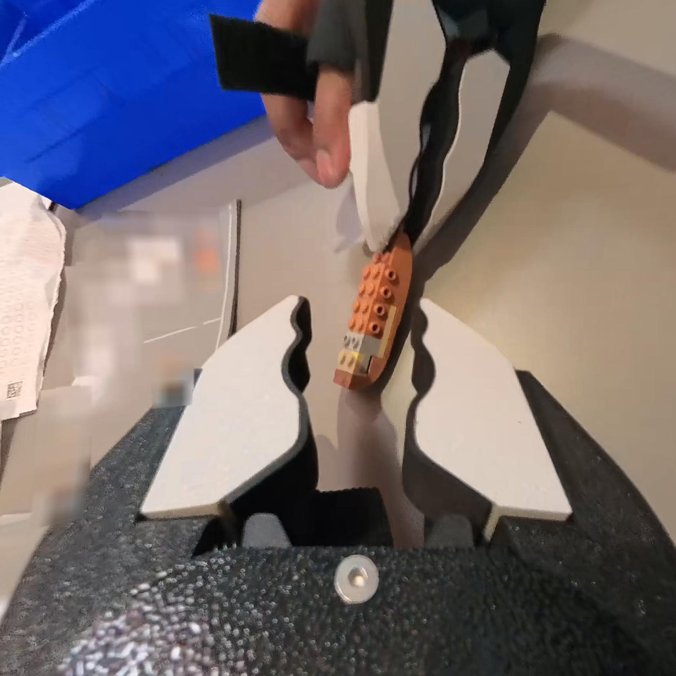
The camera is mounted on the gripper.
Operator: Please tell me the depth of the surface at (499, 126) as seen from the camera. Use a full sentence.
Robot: The camera sees the surface at (499, 126) at a depth of 6.2 in.
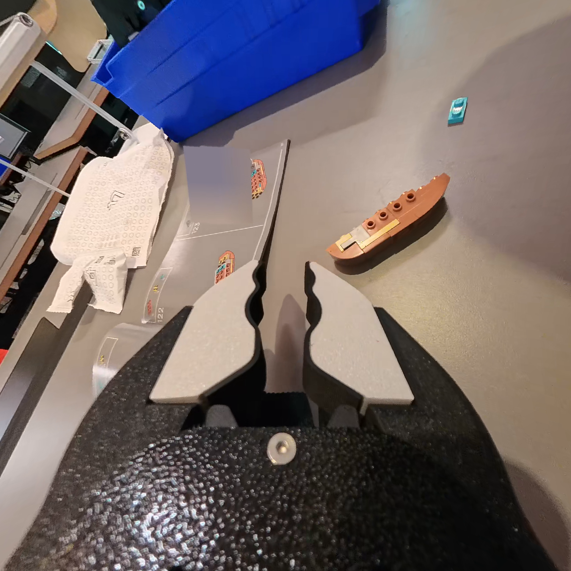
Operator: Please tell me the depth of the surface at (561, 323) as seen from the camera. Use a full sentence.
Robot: The camera sees the surface at (561, 323) at a depth of 3.9 in.
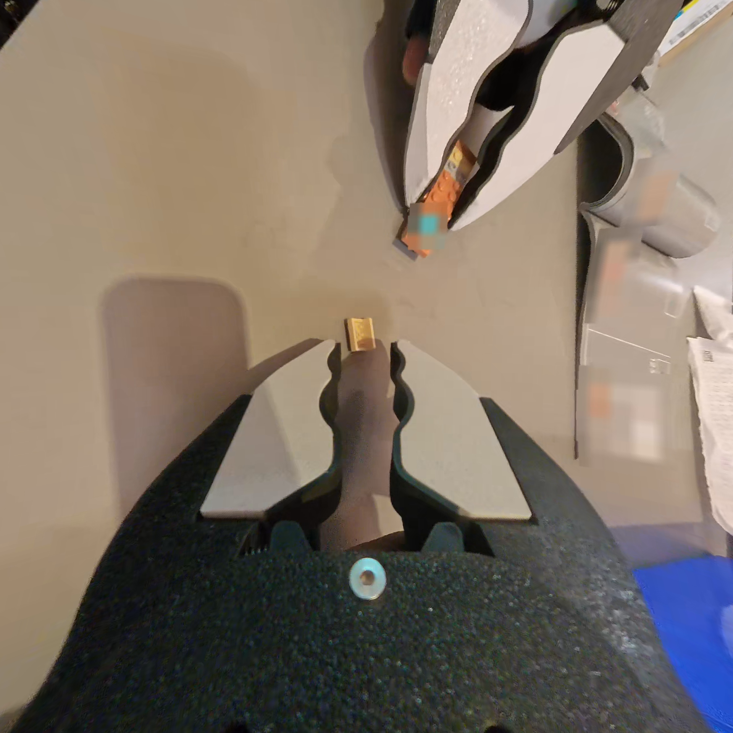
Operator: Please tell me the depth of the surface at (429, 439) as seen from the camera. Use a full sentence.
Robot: The camera sees the surface at (429, 439) at a depth of 3.1 in.
